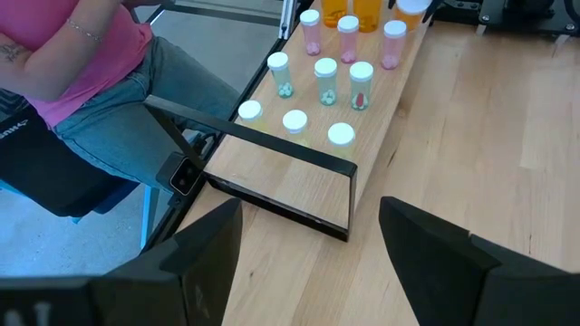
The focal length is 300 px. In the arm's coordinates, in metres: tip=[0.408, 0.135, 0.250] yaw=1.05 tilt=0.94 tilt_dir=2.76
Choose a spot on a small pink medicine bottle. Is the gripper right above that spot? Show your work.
Small pink medicine bottle: pixel (395, 27)
Spot straight below the gripper: (343, 302)
Gap right in the picture ~ 0.096 m
Gap up in the picture ~ 0.294 m
Picture right, in the arm's axes = (cos(yaw), sin(yaw)) = (cos(1.05), sin(1.05)) = (0.498, 0.867)
Picture up, in the arm's axes = (-sin(yaw), cos(yaw)) = (-0.867, 0.498)
Move = gap right * picture right + gap up * picture up = 0.096 * (0.498, 0.867) + 0.294 * (-0.867, 0.498) = (-0.207, 0.230) m
New position = tip + move = (0.408, 0.135) + (-0.207, 0.230) = (0.201, 0.365) m
Distance to move = sqrt((-0.207)**2 + 0.230**2) = 0.309 m
Lined up (within 0.02 m)? 0.309 >= 0.02, so no
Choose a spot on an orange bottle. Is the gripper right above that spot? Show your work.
Orange bottle: pixel (329, 13)
Spot straight below the gripper: (343, 302)
Gap right in the picture ~ 0.019 m (measured in the arm's xy plane; from this camera angle, the point appears left of the landing spot)
Gap up in the picture ~ 0.404 m
Picture right, in the arm's axes = (cos(yaw), sin(yaw)) = (cos(1.05), sin(1.05)) = (0.498, 0.867)
Picture up, in the arm's axes = (-sin(yaw), cos(yaw)) = (-0.867, 0.498)
Move = gap right * picture right + gap up * picture up = 0.019 * (0.498, 0.867) + 0.404 * (-0.867, 0.498) = (-0.341, 0.218) m
New position = tip + move = (0.408, 0.135) + (-0.341, 0.218) = (0.067, 0.353) m
Distance to move = sqrt((-0.341)**2 + 0.218**2) = 0.405 m
Lined up (within 0.02 m)? 0.405 >= 0.02, so no
